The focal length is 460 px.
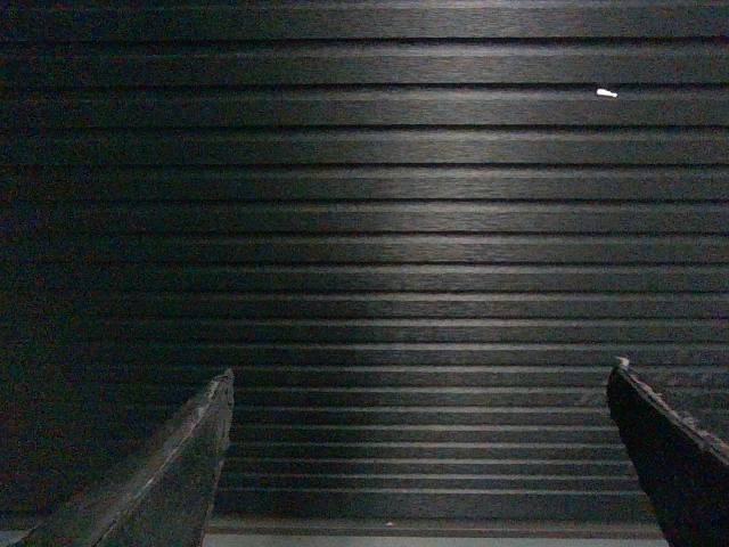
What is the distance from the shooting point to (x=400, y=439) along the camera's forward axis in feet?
1.34

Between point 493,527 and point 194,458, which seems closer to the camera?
point 194,458

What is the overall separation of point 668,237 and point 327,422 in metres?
0.30

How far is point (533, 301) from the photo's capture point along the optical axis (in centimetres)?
33.5

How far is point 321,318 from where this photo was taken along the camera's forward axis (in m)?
0.35

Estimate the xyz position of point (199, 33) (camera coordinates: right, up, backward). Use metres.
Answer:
(-0.096, 0.138, -0.251)

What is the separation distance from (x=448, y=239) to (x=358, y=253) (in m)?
0.06

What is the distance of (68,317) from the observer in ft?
1.14

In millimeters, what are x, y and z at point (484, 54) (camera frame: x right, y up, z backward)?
(62, 128, -254)

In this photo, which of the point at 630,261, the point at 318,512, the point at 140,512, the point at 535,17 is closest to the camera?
the point at 140,512

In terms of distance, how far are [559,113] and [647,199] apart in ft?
0.28

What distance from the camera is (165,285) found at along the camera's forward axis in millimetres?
332

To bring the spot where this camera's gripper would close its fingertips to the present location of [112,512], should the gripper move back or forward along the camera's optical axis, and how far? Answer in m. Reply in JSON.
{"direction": "back", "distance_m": 0.037}

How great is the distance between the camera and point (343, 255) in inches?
12.56

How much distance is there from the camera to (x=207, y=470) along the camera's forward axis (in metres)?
0.09

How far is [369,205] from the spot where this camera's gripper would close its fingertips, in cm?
21.2

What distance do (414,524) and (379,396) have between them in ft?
0.59

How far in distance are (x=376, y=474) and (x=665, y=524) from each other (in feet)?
1.24

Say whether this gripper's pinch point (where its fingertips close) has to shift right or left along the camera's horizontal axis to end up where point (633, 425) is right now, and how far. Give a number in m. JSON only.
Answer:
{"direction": "right", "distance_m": 0.041}

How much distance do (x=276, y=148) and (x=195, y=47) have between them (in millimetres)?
69

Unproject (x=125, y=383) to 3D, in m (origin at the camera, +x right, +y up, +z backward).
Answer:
(-0.204, -0.084, -0.375)

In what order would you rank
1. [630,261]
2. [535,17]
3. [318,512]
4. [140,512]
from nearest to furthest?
1. [140,512]
2. [535,17]
3. [630,261]
4. [318,512]

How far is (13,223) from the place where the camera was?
31.0cm

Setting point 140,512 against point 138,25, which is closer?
point 140,512

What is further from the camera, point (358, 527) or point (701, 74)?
point (358, 527)

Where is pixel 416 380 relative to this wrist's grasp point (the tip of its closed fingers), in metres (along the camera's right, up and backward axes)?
(0.026, -0.058, -0.277)

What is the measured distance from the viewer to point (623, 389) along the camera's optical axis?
0.09m
